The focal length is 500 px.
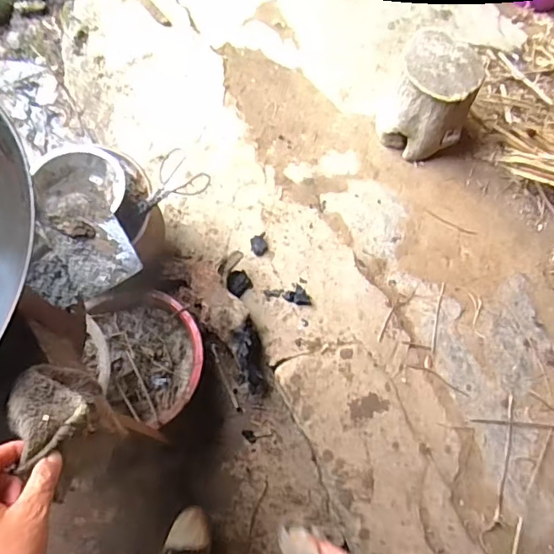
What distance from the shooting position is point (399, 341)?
3.697 feet

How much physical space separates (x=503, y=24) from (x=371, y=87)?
0.428 metres

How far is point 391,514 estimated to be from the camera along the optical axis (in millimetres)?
982

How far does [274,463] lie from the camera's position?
1098mm

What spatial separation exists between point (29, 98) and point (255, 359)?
1.023 meters

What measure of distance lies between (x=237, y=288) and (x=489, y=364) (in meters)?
0.595

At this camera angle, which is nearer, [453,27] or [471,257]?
[471,257]

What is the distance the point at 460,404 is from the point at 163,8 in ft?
4.191

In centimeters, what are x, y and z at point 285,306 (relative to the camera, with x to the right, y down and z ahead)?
(2.0, 6.8, 113.8)

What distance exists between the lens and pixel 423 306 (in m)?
1.174

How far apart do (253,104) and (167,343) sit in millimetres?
662

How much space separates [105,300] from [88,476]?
379mm

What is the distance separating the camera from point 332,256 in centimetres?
119.0

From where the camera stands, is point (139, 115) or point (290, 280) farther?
point (139, 115)

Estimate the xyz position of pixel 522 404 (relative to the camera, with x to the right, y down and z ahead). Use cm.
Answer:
(54.3, 28.2, 110.6)

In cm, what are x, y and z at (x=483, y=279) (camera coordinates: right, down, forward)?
(49.3, 0.5, 119.5)

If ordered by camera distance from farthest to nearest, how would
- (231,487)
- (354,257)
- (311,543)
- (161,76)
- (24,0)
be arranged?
(24,0)
(161,76)
(354,257)
(231,487)
(311,543)

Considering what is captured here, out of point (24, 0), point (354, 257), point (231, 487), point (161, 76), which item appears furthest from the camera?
point (24, 0)

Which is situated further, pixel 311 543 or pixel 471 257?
pixel 471 257

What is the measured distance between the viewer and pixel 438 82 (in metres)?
1.120

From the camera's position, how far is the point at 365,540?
3.147ft

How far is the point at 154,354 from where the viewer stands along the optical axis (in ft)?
3.701

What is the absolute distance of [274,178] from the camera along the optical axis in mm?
1255
